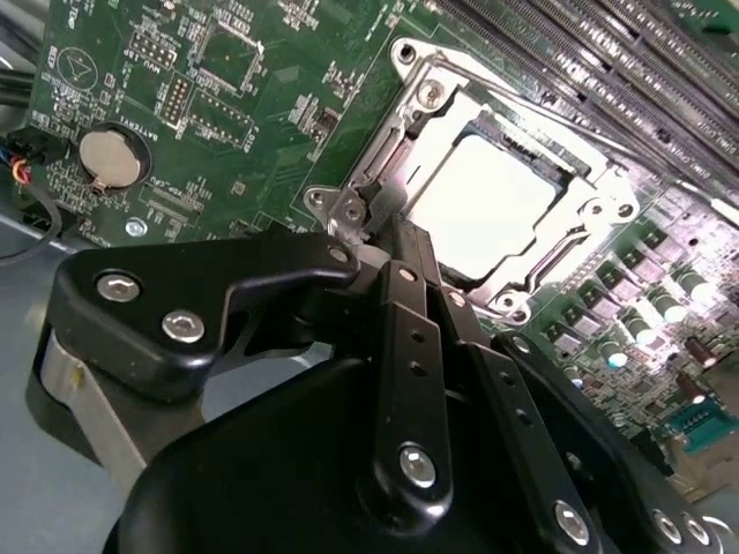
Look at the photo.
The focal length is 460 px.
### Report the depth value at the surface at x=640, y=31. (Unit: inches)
Around 5.1 in.

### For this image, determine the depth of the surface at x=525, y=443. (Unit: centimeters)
It's 7.6 cm away.

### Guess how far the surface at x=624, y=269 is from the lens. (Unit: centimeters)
The surface at x=624, y=269 sits about 17.3 cm away.

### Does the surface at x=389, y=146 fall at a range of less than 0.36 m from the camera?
Yes

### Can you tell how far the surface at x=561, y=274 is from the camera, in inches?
That's 6.9 in.

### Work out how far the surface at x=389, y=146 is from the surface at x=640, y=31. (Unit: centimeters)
It comes to 7.8 cm.

